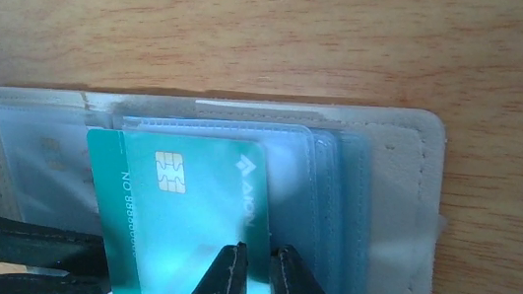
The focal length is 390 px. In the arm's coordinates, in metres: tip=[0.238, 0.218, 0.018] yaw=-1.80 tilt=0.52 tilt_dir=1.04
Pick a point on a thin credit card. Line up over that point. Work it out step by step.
Thin credit card: pixel (178, 197)
Where the gripper would land: (259, 264)
Error right in the picture ≈ -0.023 m
Error up in the picture ≈ 0.014 m
Picture right, in the arm's axes = (cos(yaw), sin(yaw)) = (cos(-1.80), sin(-1.80)) = (-0.227, -0.974)
Picture up, in the arm's axes = (-sin(yaw), cos(yaw)) = (0.974, -0.227)
Move = error right × picture right + error up × picture up = -0.023 × (-0.227, -0.974) + 0.014 × (0.974, -0.227) = (0.019, 0.019) m
Goal = tip + move = (0.238, 0.218) + (0.019, 0.019) = (0.257, 0.237) m
Distance to move = √(0.019² + 0.019²) = 0.027 m
Already lined up (within 0.02 m)? 0.027 ≥ 0.02, so no
